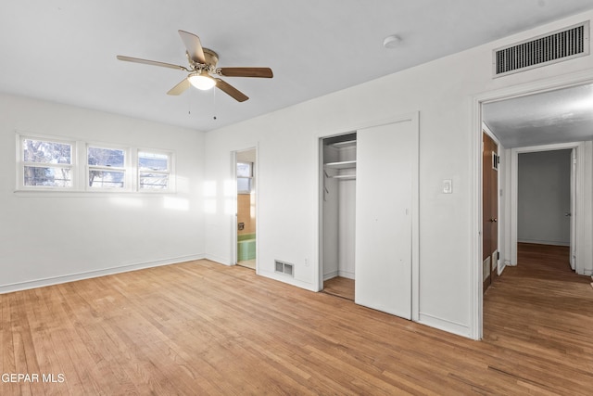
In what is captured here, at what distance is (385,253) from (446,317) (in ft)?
2.74

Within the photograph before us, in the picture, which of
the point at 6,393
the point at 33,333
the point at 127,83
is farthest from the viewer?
the point at 127,83

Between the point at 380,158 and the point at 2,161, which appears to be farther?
the point at 2,161

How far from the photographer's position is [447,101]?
270 cm

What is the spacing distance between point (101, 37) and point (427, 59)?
3.08 m

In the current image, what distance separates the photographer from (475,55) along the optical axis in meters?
2.53

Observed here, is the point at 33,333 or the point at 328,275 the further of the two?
the point at 328,275

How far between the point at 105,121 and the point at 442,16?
5.08 meters

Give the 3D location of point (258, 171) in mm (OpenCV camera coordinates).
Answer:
(-657, -459, 4664)

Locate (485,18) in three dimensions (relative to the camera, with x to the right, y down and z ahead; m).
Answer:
(1.47, -1.39, 2.11)

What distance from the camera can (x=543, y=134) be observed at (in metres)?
4.48

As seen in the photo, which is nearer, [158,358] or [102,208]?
[158,358]

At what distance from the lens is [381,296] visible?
3178 millimetres

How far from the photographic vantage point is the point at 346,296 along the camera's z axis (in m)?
3.61

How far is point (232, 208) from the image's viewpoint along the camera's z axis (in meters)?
5.36

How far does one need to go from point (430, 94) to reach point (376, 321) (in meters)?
2.44

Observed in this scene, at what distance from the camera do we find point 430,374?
203 cm

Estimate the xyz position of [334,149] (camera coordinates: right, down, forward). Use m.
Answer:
(0.61, -0.78, 4.44)

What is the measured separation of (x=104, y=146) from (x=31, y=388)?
151 inches

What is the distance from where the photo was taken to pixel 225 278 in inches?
175

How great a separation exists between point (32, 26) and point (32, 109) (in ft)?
8.01

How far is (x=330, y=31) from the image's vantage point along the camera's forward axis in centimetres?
232

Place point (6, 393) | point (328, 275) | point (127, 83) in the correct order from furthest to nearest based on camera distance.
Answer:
point (328, 275), point (127, 83), point (6, 393)
